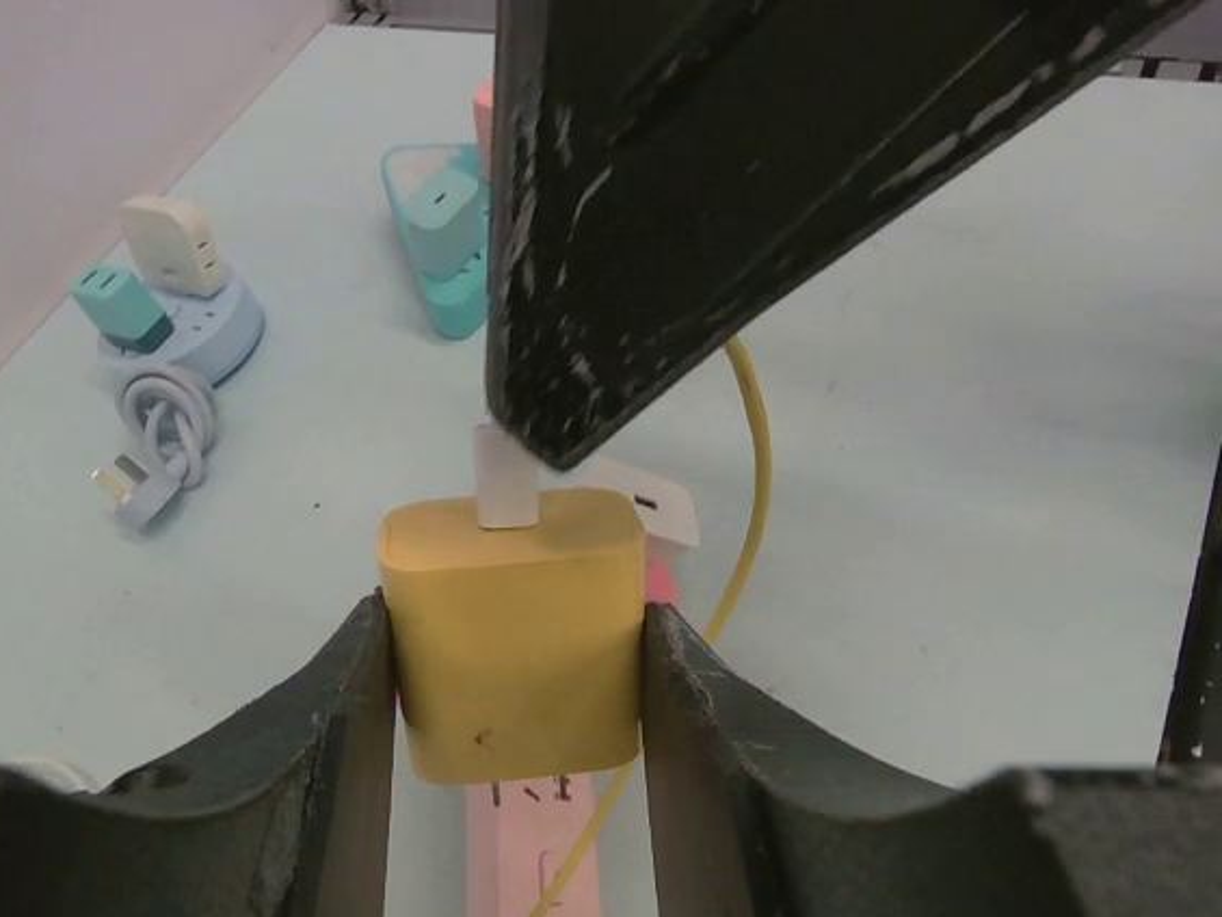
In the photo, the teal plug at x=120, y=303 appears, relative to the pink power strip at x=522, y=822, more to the left.
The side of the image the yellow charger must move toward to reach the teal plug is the left.
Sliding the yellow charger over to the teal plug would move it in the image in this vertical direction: up.
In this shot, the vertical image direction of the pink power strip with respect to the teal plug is down.
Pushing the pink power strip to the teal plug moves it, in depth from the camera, farther
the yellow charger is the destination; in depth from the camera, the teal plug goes closer
